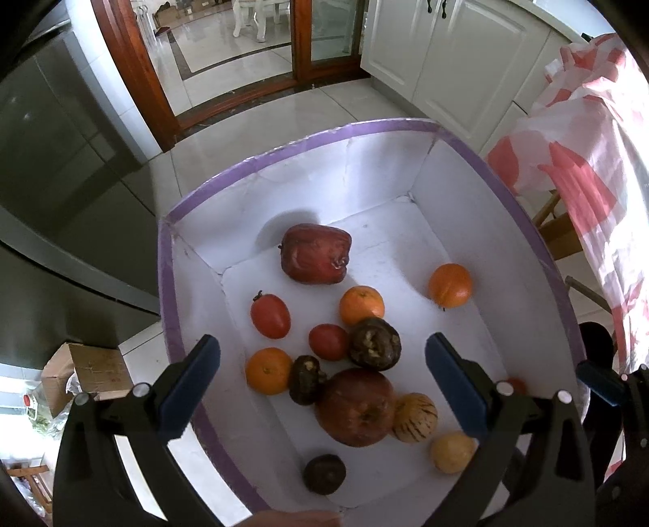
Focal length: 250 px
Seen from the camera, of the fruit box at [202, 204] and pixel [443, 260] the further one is pixel [443, 260].
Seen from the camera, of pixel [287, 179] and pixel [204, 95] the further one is pixel [204, 95].
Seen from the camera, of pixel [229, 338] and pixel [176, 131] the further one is pixel [176, 131].
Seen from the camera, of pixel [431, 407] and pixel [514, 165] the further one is pixel [431, 407].
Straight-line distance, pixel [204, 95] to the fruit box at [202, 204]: 54.4 inches.
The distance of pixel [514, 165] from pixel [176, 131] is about 49.8 inches.
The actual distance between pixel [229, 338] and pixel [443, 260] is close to 9.1 inches.
